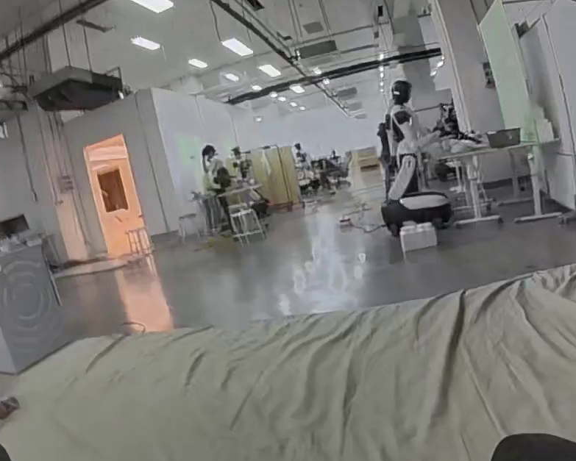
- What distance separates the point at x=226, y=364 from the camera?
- 1.04m
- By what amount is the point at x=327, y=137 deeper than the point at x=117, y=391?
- 6.55m
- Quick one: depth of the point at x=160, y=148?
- 7.15m
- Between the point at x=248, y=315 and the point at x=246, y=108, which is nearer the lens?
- The point at x=248, y=315
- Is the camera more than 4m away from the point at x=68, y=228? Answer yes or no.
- Yes
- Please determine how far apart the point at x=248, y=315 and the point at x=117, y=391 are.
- 2.05m
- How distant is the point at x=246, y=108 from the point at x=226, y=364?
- 7.32m
